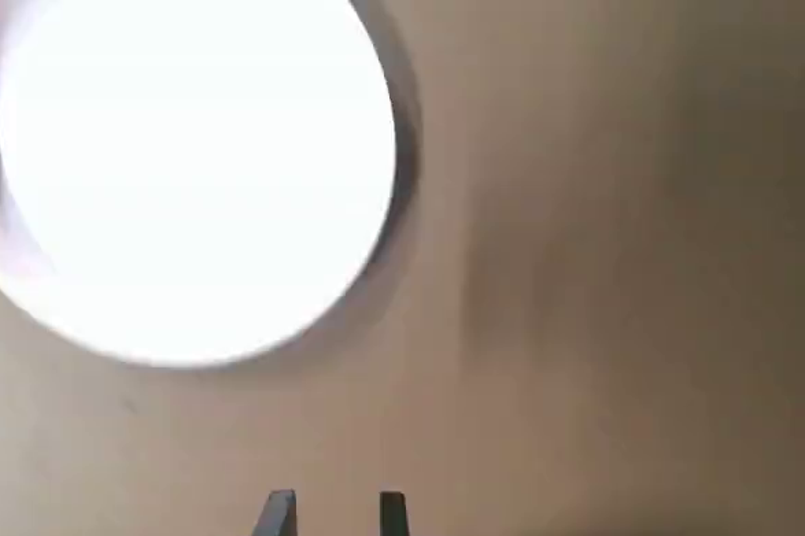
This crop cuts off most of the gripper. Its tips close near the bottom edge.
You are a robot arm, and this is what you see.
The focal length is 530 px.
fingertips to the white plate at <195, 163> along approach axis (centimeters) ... 9.8
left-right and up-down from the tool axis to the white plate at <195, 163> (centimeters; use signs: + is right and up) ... [-7.1, 12.0]
